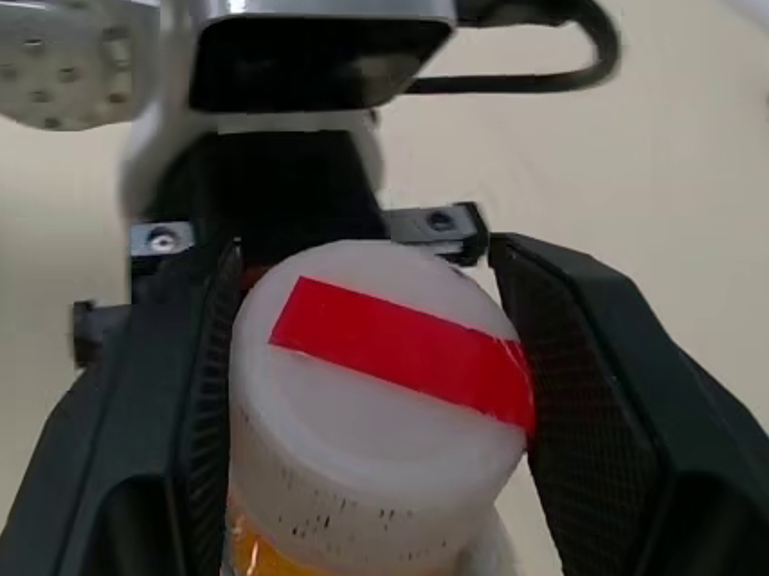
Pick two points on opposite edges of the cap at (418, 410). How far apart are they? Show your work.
Physical size ~ 3.5 cm
Opposite edges: (231, 410), (532, 410)
Apparent size = 532 - 231 = 301 px
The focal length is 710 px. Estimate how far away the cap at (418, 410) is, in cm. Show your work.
Distance from the camera = focal length * physical size / apparent size = 710 * 3.5 / 301 = 8.3 cm
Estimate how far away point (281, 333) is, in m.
0.086
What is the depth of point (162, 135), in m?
0.154
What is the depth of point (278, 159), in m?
0.147
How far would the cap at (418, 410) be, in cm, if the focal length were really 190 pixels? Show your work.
Distance from the camera = focal length * physical size / apparent size = 190 * 3.5 / 301 = 2.2 cm
